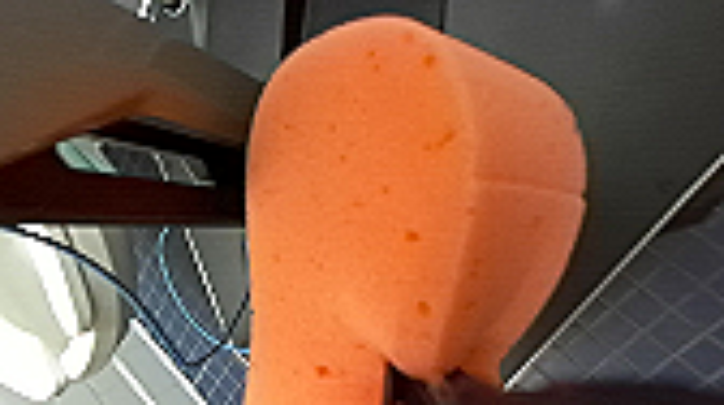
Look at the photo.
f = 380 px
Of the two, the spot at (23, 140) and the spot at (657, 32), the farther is the spot at (657, 32).
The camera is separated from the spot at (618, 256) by 314 mm.
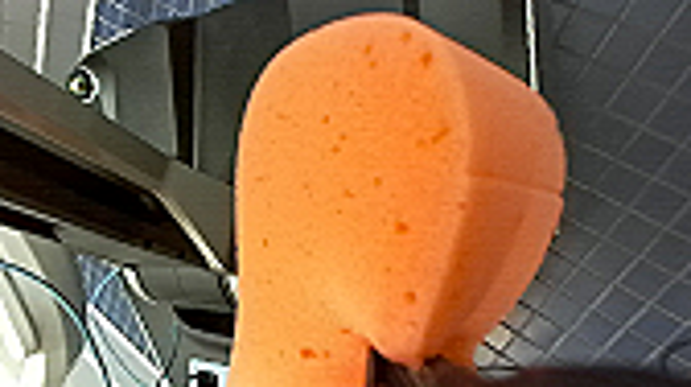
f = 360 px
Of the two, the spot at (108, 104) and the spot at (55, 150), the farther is the spot at (108, 104).
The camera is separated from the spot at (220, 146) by 485 mm.
